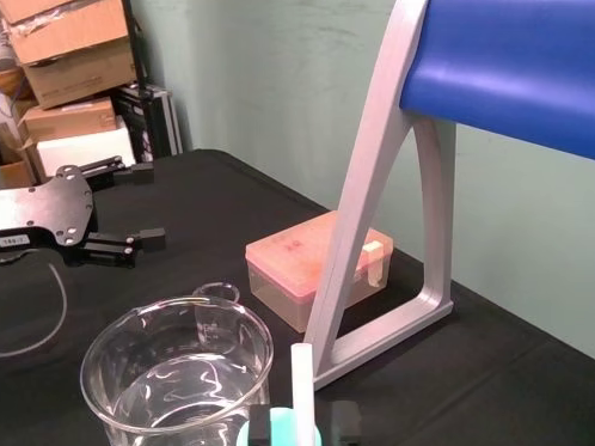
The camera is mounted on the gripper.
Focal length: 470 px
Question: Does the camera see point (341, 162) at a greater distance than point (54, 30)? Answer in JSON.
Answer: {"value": false}

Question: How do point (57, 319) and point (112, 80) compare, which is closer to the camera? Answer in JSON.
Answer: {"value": "point (57, 319)"}

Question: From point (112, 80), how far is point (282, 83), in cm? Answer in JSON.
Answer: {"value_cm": 85.5}

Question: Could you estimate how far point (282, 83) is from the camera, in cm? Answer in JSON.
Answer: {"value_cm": 109.1}

